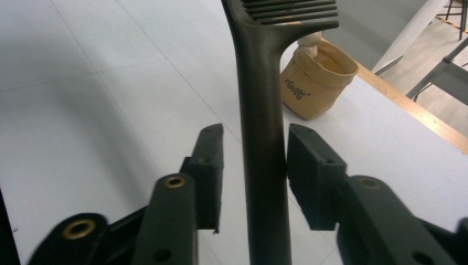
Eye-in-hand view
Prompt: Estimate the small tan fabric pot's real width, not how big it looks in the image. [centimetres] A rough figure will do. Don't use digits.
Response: ten centimetres

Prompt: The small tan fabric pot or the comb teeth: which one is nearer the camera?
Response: the comb teeth

